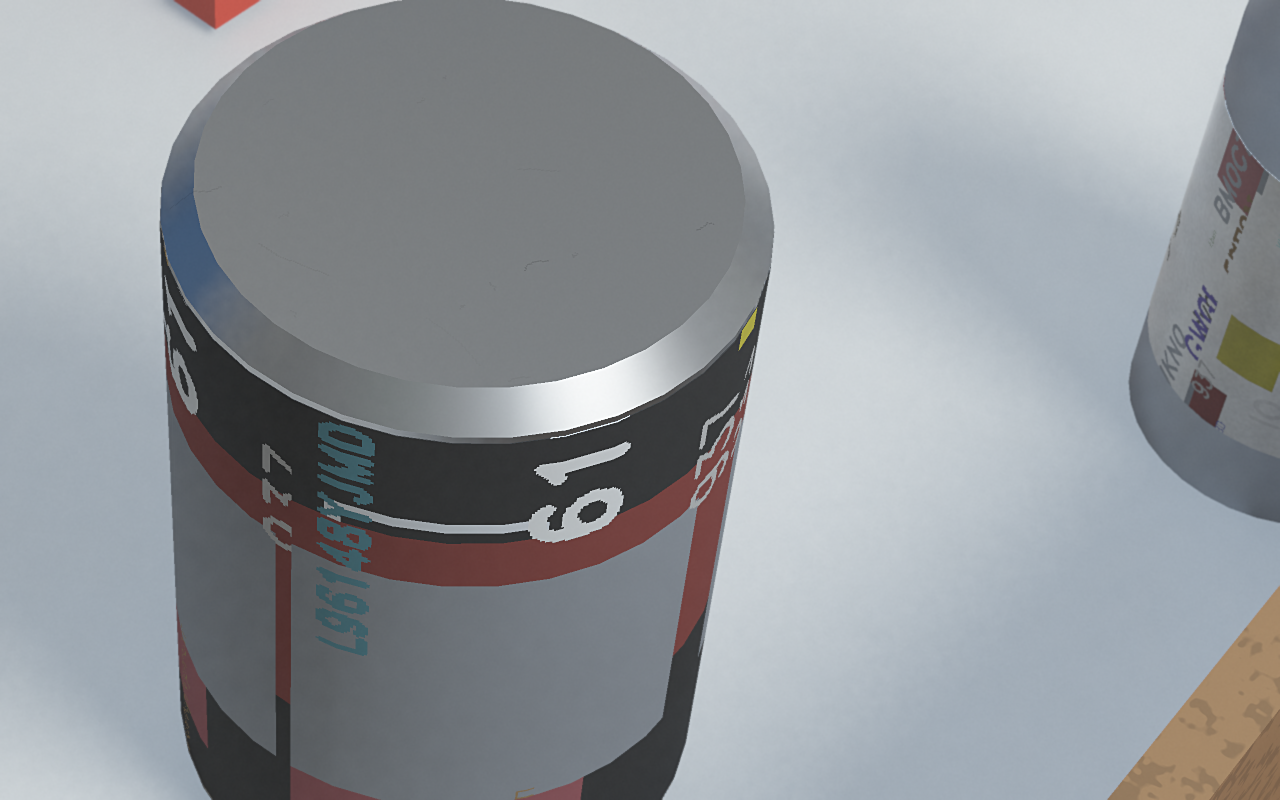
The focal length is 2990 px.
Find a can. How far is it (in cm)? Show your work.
Pixel: (453, 405)
Endpoints: (167, 400), (746, 400)
Apparent size = 746 − 167 = 579 px
True size ≈ 7.1 cm
Distance = focal length × true size / apparent size = 2990 × 7.1 / 579 = 36.7 cm
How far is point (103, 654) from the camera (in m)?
0.442
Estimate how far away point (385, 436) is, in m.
0.338
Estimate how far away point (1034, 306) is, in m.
0.506
